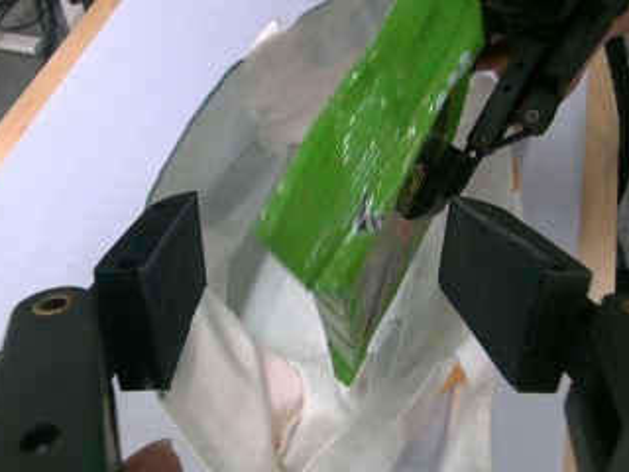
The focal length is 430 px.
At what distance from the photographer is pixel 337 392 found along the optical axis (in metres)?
0.246

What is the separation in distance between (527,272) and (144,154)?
1.221 ft

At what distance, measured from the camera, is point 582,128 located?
0.365m

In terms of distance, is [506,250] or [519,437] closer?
[506,250]

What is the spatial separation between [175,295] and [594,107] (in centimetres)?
41.5

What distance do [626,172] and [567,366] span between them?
0.368 m

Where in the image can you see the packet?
(374, 158)

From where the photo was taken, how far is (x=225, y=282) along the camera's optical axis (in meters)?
0.293

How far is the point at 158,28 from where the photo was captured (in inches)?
18.13

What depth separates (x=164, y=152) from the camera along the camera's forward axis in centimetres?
38.4

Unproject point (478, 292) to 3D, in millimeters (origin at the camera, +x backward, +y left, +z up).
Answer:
(-92, -35, -12)

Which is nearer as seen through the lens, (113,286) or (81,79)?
(113,286)

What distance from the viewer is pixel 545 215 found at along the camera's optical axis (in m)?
0.331

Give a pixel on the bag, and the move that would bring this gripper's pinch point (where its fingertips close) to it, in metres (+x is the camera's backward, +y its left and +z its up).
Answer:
(272, 295), offset (-0.201, 0.036, -0.042)

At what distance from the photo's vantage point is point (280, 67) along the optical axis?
0.288m

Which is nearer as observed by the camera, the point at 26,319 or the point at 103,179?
the point at 26,319

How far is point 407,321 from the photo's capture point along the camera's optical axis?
26.0cm

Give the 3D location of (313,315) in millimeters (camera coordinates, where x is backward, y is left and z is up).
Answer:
(-304, 1, -57)

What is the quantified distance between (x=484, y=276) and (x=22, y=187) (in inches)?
16.58
